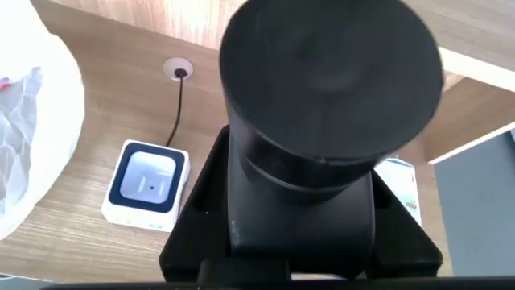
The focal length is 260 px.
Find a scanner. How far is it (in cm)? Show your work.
Position in the image: (149, 181)
Edges: (135, 226), (157, 145)
Size in the image = √((157 − 135)² + (226 − 145)²) = 84 px
Physical size ≈ 12.1 cm
Distance from the camera = focal length × physical size / size in the image = 260 × 12.1 / 84 = 37.5 cm
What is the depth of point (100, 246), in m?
0.38
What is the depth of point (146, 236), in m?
0.40
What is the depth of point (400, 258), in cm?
7.2
